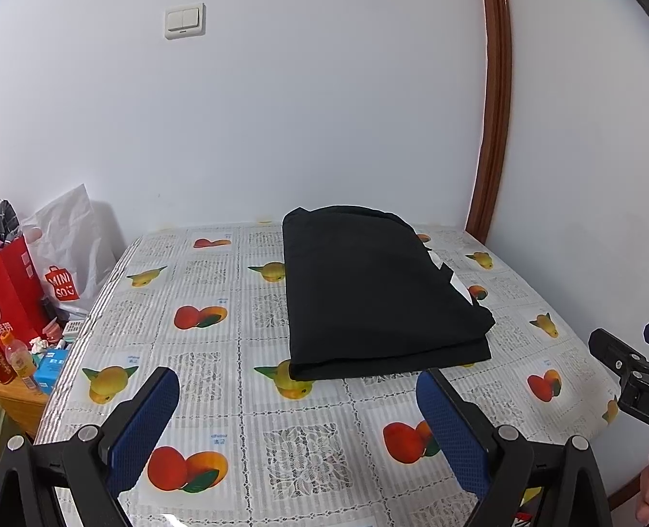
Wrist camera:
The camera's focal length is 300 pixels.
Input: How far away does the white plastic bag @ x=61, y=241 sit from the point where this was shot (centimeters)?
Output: Somewhere near 45.8 centimeters.
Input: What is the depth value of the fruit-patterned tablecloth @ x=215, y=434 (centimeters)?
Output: Its depth is about 24.5 centimeters.
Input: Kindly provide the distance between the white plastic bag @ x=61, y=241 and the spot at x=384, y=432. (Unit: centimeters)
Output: About 70.2 centimeters, straight-line.
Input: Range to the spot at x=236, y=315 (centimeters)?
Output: Roughly 41.0 centimeters.
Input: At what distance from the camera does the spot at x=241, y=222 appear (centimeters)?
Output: It's about 68.9 centimeters away.
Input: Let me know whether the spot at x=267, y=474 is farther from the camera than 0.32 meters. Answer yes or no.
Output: No
